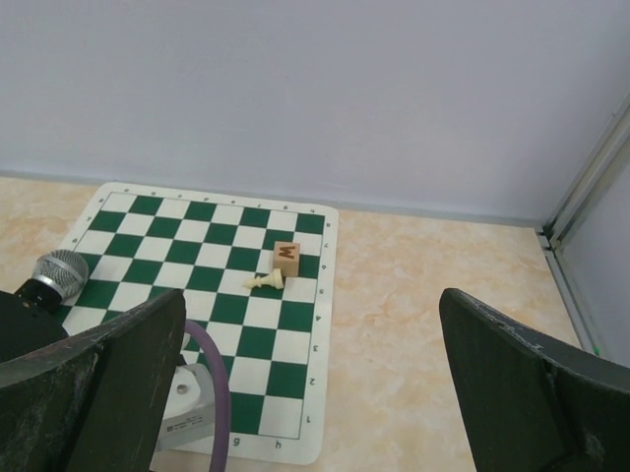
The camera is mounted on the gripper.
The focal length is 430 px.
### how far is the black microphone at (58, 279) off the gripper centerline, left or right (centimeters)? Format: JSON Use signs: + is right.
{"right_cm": -26.8}

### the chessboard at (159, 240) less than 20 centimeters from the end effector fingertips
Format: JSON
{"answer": false}

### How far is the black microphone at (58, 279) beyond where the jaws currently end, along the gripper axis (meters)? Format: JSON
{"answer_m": 0.168}

